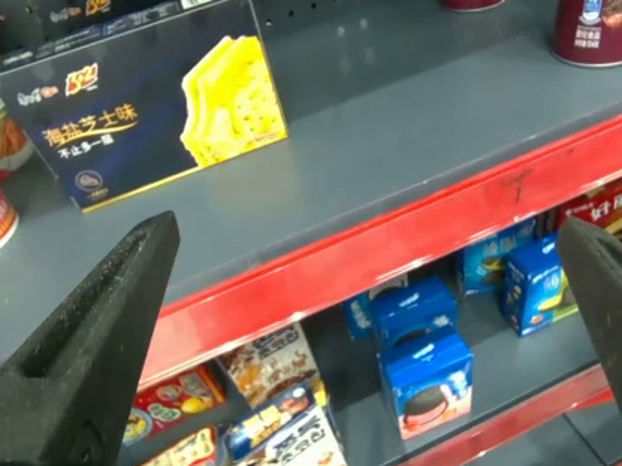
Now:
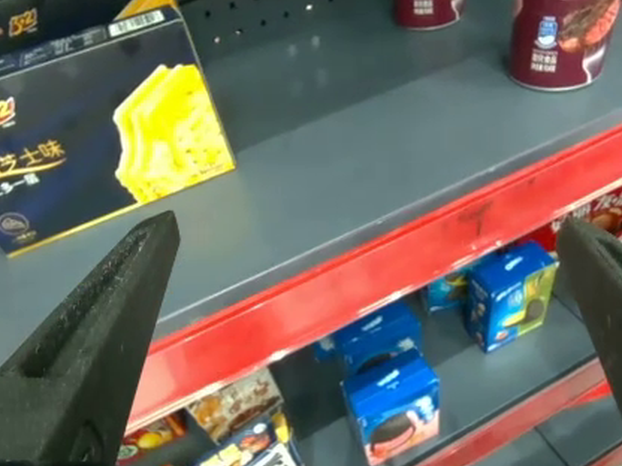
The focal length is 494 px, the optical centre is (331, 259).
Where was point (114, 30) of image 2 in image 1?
[186, 4]
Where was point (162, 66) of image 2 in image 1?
[227, 37]
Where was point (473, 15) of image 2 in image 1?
out of view
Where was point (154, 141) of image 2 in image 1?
[216, 107]
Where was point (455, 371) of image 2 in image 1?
[489, 352]
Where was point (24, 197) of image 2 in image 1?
[100, 156]
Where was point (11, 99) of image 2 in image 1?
[95, 64]
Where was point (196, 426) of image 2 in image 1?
[236, 393]
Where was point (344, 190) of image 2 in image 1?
[390, 156]
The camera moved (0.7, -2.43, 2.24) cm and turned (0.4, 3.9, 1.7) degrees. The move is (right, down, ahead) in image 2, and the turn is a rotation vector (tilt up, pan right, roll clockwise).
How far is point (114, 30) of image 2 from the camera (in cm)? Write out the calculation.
Match in image 1: (186, 4)
Lens distortion: small
Without the rotation = (186, 4) rotated by (-0.4, -3.9, -1.7) degrees = (142, 7)
Shift in x = 142 - 114 = 28 px
Pixels from centre = 142 - 331 = -189 px
Depth = (focal length · move right - pixels from centre · move ahead) / shift = (494 · 0.7 - (-189) · 2.24) / 28 = (345.8 - (-423.36)) / 28 = 769.16 / 28 = 27.5 cm
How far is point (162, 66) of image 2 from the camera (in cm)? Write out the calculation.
Match in image 1: (227, 37)
Lens distortion: small
Without the rotation = (227, 37) rotated by (-0.4, -3.9, -1.7) degrees = (185, 41)
Shift in y = 41 - 66 = -25 px
Pixels from centre = 41 - 259 = -218 px
Depth = (focal length · move down - pixels from centre · move ahead) / shift = (494 · (-2.43) - (-218) · 2.24) / (-25) = (-1200.42 - (-488.32)) / (-25) = -712.1 / (-25) = 28.5 cm
